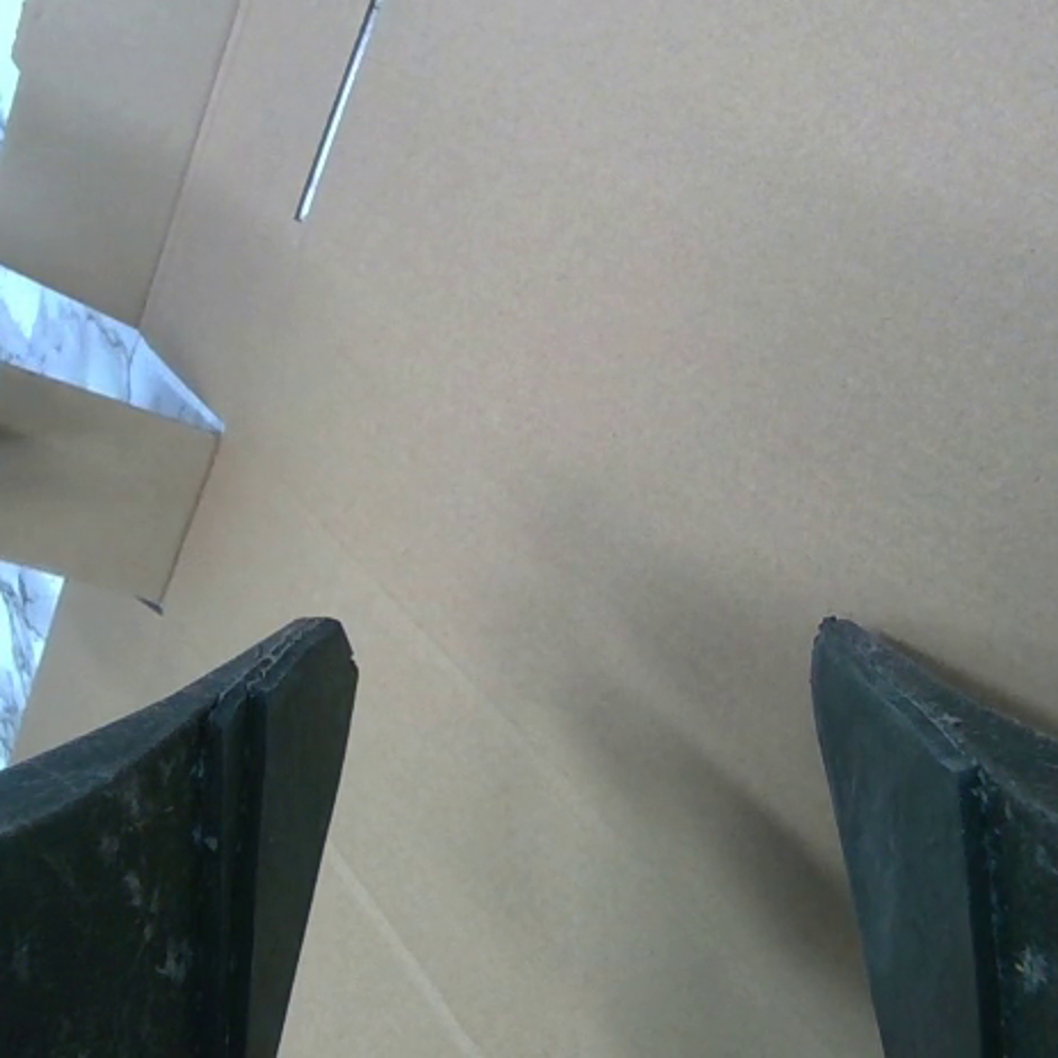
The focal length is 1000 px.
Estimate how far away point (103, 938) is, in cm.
7.8
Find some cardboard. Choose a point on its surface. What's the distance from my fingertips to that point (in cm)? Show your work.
Where the fingertips would meet: pixel (579, 641), depth: about 14.9 cm
Cardboard: pixel (85, 469), depth: about 26.8 cm
Ahead = object depth - fingertip depth = 26.8 - 14.9 = 11.9 cm
Right of the fingertips: about -13.9 cm
Down from the fingertips: about -3.1 cm
Distance = sqrt(ahead^2 + right^2 + down^2) = sqrt(11.9^2 + (-13.9)^2 + (-3.1)^2) = 18.6 cm
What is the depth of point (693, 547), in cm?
17.3
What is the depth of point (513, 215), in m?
0.208
